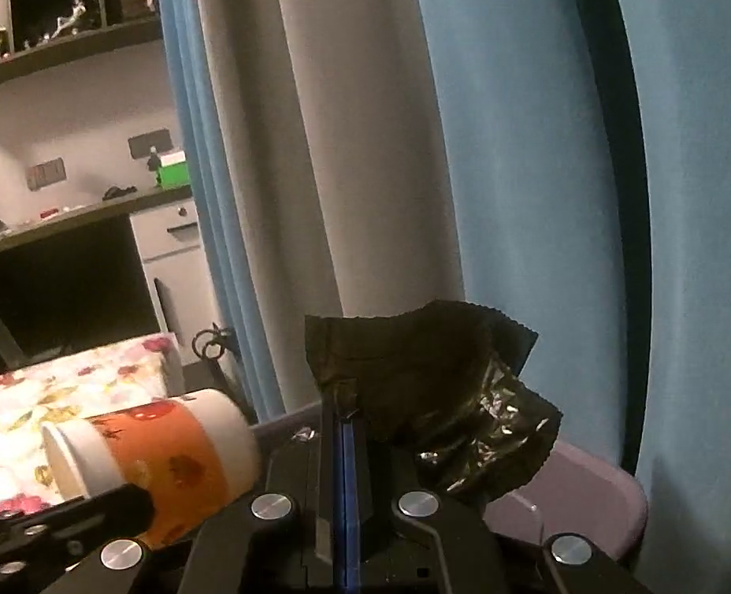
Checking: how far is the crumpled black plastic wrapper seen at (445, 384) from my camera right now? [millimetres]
116 mm
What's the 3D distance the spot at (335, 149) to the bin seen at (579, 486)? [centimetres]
28.7 cm
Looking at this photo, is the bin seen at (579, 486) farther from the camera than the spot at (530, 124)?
Yes
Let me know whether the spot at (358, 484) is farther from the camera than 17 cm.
No
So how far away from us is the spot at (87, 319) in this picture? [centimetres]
148.2 cm
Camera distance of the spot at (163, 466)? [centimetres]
16.7 cm
